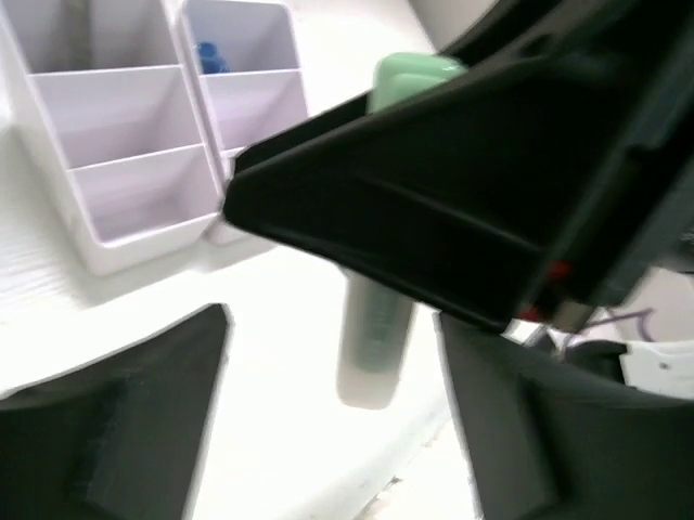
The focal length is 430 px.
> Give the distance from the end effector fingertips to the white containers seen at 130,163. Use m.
approximately 0.210 m
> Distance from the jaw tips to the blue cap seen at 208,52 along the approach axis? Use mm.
approximately 231 mm
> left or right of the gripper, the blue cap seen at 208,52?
left
